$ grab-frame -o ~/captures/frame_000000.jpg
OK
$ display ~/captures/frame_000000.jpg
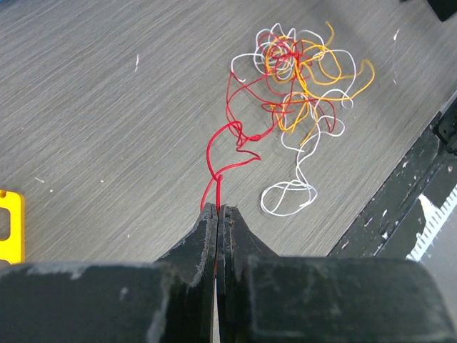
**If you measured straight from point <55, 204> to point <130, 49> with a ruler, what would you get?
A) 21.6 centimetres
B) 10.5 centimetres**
A

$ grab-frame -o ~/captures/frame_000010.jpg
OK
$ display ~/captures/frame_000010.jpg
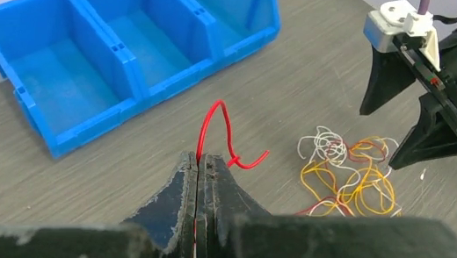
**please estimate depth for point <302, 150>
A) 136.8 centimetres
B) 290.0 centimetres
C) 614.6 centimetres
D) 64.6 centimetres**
D

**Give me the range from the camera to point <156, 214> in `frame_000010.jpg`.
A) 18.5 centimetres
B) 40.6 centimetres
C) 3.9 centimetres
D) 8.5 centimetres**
D

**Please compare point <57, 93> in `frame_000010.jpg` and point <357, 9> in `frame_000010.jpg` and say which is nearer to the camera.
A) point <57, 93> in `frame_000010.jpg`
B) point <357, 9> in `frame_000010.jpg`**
A

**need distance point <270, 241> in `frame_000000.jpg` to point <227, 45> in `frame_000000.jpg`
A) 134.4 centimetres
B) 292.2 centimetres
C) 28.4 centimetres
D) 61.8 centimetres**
C

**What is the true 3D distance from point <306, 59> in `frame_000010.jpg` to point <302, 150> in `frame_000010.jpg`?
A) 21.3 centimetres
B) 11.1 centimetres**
A

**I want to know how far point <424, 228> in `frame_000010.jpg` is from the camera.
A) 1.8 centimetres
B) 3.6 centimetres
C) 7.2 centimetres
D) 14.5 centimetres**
B

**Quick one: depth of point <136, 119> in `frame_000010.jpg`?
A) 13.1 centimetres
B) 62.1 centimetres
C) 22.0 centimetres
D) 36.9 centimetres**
B

